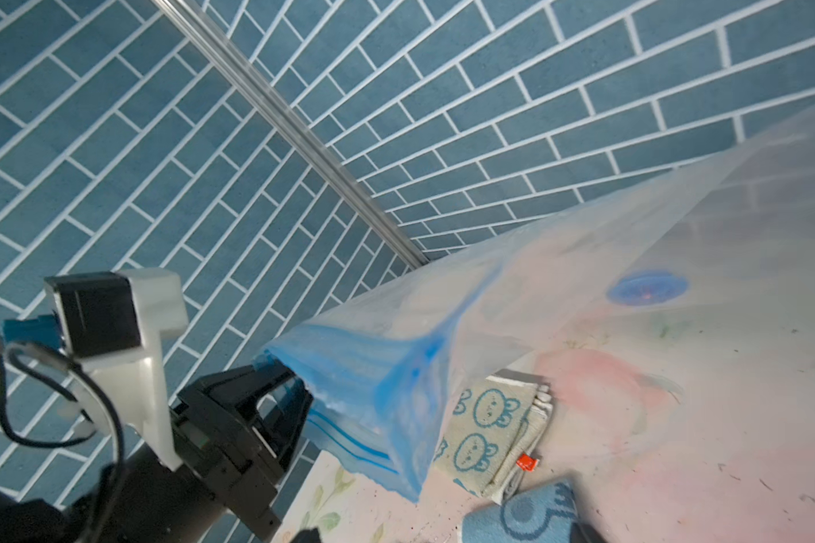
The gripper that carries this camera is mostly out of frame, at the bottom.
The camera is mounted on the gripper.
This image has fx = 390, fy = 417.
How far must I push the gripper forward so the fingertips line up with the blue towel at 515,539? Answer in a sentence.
Ignoring sideways offset, the blue towel at 515,539 is ahead of the fingertips along the tool axis by 0.191 m.
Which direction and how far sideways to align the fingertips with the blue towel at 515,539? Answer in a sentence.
The sideways correction needed to align the end effector with the blue towel at 515,539 is 0.077 m right.
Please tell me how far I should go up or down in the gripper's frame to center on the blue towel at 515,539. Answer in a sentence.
In the gripper's own frame, the vertical correction needed to align with the blue towel at 515,539 is 0.264 m down.
